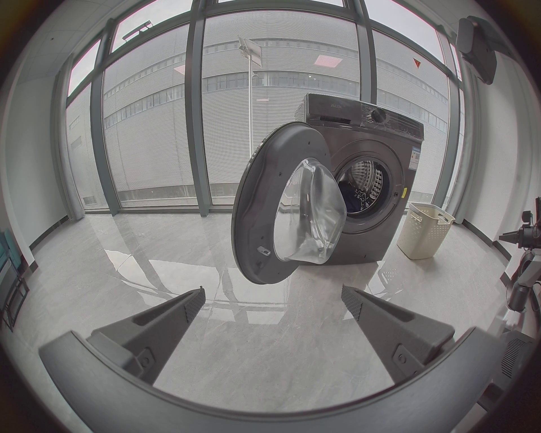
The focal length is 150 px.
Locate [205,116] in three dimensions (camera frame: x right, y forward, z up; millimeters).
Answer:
(-571, 1060, 864)

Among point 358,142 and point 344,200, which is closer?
point 358,142

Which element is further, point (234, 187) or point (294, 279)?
point (234, 187)

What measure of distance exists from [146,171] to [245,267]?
171.5cm

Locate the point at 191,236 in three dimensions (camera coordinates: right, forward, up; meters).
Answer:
(-0.623, 1.060, -0.166)

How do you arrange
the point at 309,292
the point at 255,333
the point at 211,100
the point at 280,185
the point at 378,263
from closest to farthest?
1. the point at 280,185
2. the point at 255,333
3. the point at 309,292
4. the point at 378,263
5. the point at 211,100

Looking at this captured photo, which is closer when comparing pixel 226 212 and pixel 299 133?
pixel 299 133

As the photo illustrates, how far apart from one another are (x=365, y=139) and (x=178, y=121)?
1438mm

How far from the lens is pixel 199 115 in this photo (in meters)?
1.016

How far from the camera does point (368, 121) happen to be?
16.99 inches

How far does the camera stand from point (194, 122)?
97.5 cm

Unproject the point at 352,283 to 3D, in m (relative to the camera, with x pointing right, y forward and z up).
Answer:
(0.440, 0.681, -0.366)

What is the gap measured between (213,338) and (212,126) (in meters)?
1.454

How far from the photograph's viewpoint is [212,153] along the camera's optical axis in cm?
122.2

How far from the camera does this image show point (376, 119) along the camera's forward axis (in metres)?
0.424

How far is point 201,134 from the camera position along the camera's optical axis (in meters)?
1.103

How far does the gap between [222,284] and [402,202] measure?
1019 mm

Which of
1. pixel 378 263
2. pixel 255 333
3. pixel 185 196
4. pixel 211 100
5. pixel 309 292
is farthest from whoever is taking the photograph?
pixel 185 196

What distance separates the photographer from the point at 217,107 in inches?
40.47

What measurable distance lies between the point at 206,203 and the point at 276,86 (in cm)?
121.4

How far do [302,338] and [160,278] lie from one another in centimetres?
79.9

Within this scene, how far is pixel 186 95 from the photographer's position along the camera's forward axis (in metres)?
0.844

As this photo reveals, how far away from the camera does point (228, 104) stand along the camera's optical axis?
3.347 ft
